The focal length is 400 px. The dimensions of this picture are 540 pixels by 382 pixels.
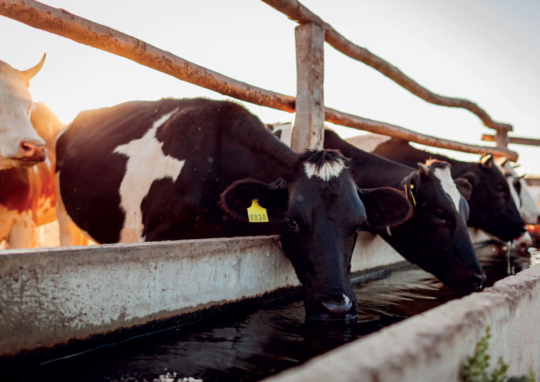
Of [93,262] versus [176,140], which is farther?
[176,140]

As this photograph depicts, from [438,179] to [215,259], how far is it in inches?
87.7

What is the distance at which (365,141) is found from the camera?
621 centimetres

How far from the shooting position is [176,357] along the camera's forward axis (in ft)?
5.67

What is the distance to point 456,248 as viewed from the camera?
10.6 feet

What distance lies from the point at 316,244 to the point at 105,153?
8.85 ft

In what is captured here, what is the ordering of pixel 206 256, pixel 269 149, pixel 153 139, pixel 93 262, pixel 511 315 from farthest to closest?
1. pixel 153 139
2. pixel 269 149
3. pixel 206 256
4. pixel 93 262
5. pixel 511 315

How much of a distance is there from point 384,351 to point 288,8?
3.45 meters

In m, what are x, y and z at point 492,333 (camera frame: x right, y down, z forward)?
(0.63, 0.40, 1.12)

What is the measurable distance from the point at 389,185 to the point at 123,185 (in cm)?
250

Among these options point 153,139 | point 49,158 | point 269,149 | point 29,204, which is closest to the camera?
point 269,149

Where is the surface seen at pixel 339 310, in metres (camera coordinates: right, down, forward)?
(0.36, 0.61, 2.02)

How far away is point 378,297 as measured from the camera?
3041 millimetres

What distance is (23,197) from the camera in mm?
4305

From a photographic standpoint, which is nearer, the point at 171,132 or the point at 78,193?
the point at 171,132

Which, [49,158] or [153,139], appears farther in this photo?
[49,158]

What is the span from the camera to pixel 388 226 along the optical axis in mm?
2896

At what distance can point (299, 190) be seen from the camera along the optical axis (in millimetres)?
2543

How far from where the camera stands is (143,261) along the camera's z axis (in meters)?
1.96

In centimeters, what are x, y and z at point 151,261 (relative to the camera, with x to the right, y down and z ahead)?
(-60, 35, 200)

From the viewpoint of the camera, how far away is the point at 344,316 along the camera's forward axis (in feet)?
6.70

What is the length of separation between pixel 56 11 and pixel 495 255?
20.8 feet

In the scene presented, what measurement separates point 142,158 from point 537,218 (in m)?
6.87
